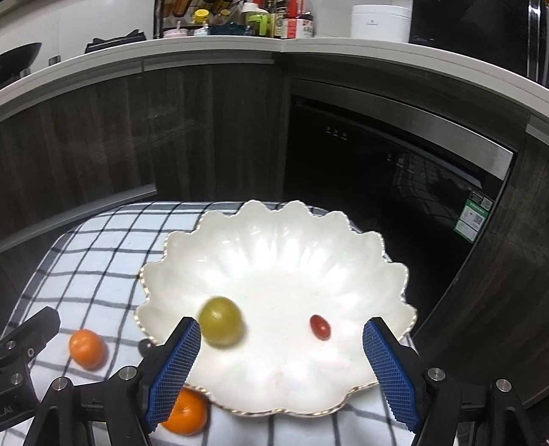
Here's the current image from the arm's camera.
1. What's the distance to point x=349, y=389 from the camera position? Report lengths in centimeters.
16.6 centimeters.
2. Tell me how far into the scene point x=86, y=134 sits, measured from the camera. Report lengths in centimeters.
48.8 centimeters.
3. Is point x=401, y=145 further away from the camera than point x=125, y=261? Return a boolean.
True
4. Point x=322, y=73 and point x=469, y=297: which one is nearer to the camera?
Point x=469, y=297.
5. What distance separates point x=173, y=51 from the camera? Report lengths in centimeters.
48.5 centimeters.
